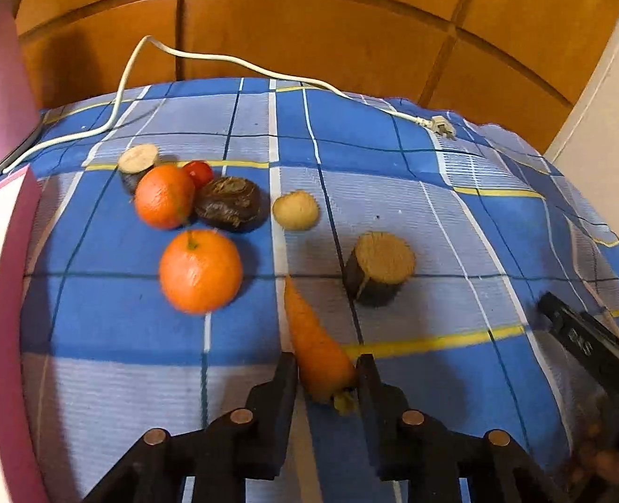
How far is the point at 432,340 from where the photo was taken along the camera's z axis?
0.486 ft

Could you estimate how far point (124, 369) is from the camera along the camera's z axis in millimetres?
108

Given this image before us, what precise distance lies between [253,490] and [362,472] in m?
0.048

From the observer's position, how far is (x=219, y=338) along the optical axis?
129mm

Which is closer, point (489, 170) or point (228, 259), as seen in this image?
point (228, 259)

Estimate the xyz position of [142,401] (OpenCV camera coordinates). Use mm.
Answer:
(-77, 64, 100)

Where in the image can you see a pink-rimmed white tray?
[15, 357]

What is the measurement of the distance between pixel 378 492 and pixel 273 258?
13.6cm

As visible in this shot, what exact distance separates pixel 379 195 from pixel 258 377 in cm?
16.7

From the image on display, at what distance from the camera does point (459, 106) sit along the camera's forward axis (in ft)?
1.400

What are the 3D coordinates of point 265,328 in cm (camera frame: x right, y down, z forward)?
(-2.2, 3.8, 13.8)

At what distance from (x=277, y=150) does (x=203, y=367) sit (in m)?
0.188

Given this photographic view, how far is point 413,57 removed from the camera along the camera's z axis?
14.03 inches

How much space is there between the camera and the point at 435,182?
262mm

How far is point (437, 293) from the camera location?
17.1 cm

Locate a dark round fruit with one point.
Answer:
(232, 203)

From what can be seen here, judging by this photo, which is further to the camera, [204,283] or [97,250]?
[97,250]

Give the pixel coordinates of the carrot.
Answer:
(315, 343)

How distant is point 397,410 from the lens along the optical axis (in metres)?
0.074

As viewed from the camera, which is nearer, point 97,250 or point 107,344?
point 107,344
